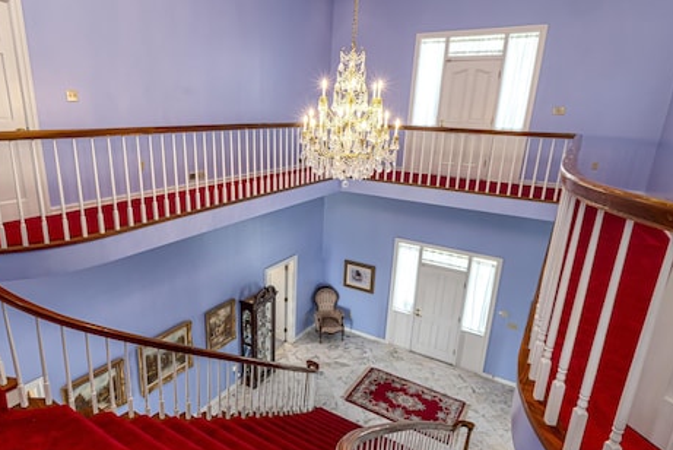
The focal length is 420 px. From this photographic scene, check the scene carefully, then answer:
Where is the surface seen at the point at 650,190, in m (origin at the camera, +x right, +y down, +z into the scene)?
(4.37, -0.46, 6.21)

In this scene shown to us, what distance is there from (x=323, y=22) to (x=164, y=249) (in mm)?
5142

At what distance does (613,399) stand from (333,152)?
110 inches

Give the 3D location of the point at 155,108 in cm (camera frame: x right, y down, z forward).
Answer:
(-228, -145, 512)

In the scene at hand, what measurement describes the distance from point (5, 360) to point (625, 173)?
26.6 feet

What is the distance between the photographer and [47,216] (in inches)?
153

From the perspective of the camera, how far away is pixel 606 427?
159 cm

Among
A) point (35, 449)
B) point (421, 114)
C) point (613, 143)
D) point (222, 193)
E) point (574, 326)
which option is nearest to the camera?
point (574, 326)

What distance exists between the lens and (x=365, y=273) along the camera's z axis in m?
8.51

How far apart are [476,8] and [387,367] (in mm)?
6223

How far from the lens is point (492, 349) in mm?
7516

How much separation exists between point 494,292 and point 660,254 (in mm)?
4067

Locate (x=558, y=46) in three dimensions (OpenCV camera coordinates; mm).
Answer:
(3207, -2593, 6441)

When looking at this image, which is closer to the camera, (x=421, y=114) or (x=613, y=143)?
(x=613, y=143)

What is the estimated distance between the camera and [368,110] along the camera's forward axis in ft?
12.7

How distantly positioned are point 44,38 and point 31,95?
0.57 metres

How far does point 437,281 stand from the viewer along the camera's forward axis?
310 inches

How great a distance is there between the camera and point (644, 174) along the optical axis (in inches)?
248

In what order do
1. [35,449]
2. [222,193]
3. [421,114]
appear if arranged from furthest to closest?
[421,114]
[222,193]
[35,449]

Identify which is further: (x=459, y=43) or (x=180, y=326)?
(x=459, y=43)

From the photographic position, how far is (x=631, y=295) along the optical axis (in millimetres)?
2779

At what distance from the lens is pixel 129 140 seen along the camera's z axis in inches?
194

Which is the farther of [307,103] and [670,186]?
[307,103]
